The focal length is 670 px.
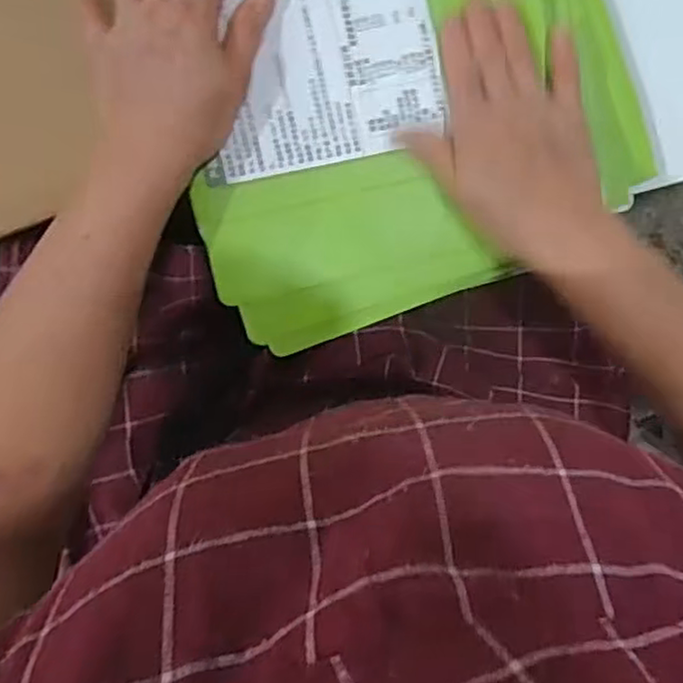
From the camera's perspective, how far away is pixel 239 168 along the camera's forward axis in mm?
387

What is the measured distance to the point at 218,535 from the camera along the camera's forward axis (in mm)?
202

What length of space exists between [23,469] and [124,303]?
0.290 feet

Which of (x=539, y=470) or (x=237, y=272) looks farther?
(x=237, y=272)

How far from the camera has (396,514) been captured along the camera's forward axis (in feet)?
0.62

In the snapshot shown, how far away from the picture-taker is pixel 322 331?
1.332ft

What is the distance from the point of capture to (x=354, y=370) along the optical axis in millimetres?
481

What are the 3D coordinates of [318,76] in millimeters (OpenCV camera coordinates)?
(-12, -157, 385)

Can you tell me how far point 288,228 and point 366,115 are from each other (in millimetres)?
81

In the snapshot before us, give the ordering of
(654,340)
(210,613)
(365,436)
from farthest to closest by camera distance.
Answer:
1. (654,340)
2. (365,436)
3. (210,613)

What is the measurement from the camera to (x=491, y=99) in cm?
36.1

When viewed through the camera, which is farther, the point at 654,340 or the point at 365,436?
the point at 654,340

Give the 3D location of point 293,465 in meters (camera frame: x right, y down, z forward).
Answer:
(-0.014, 0.038, 0.220)

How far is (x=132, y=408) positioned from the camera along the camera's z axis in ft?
1.53

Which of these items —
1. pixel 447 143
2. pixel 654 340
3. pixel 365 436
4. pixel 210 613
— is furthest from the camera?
pixel 447 143

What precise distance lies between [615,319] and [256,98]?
9.30 inches

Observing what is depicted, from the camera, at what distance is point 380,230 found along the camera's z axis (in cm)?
39.4

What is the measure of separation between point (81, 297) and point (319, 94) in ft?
0.56

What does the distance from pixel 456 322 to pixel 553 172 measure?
14.9 cm

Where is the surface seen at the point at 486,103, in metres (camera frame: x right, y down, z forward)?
(0.083, -0.135, 0.361)

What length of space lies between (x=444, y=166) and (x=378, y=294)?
85 millimetres

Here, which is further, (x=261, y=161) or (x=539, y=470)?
(x=261, y=161)

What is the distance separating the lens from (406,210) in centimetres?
39.1
